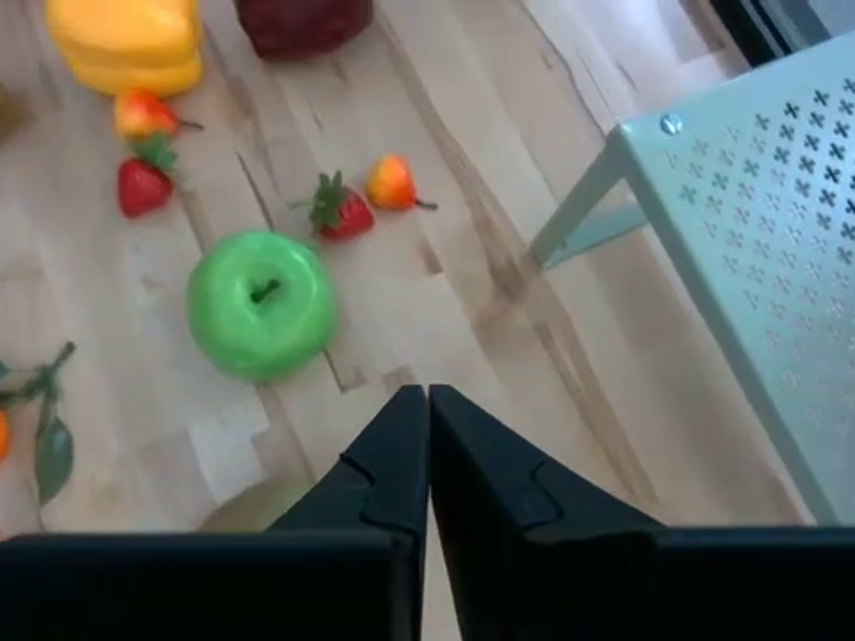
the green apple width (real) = 7.2 centimetres
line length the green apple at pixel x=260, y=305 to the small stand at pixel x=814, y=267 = 23.6 centimetres
